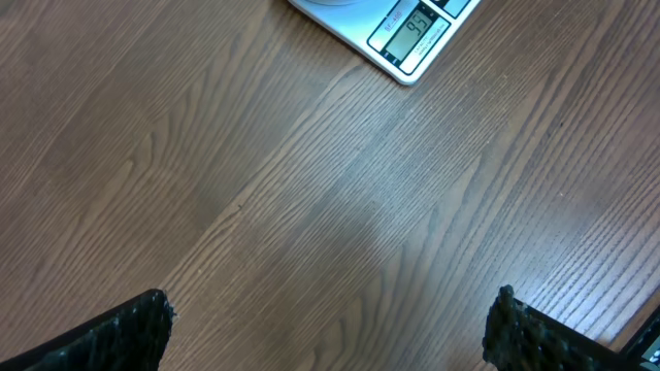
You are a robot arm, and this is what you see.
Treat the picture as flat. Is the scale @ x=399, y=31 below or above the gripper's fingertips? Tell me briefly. The scale @ x=399, y=31 appears above the gripper's fingertips in the picture.
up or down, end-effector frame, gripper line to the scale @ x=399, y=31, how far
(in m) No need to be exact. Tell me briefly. Shift 0.06m up to line up.
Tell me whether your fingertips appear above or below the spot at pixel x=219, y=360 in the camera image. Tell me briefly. The fingertips appear above the spot at pixel x=219, y=360 in the camera image.
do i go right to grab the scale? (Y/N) Y.
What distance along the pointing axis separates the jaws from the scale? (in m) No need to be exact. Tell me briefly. 0.29m forward.
